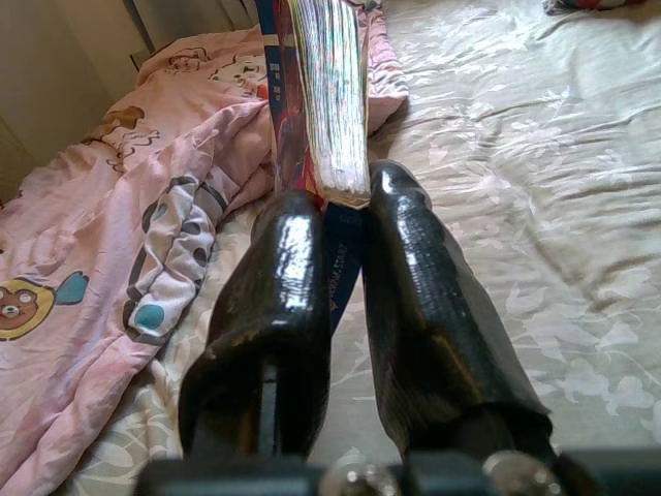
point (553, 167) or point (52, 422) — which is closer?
point (52, 422)

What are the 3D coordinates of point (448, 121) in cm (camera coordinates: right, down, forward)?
(16.9, -17.1, 58.2)

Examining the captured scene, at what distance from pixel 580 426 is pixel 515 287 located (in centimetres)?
11.8

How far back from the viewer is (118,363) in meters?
0.344

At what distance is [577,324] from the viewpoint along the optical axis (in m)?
0.303

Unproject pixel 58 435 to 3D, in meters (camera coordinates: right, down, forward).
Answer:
(-0.196, 0.140, 0.301)

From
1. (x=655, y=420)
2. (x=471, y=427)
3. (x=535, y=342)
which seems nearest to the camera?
(x=471, y=427)

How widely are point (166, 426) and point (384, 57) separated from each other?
71.9cm

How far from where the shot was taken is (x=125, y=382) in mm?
331

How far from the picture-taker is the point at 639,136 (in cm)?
45.7

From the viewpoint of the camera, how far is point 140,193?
18.94 inches

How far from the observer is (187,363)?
358 millimetres

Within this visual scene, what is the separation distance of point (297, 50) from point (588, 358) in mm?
290

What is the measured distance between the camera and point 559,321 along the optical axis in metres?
0.308

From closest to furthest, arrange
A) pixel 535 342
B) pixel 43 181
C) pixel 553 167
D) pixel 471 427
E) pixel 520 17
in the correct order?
pixel 471 427 → pixel 535 342 → pixel 553 167 → pixel 43 181 → pixel 520 17

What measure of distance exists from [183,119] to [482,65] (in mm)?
539

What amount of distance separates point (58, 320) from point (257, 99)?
51.2cm

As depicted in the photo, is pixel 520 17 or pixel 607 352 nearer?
pixel 607 352

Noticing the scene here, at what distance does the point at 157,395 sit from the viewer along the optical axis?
333mm

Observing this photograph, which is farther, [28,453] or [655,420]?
[28,453]

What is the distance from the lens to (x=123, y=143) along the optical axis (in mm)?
713

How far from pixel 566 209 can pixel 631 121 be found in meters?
0.186

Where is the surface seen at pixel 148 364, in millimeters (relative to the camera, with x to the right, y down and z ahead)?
(-155, 104, 356)
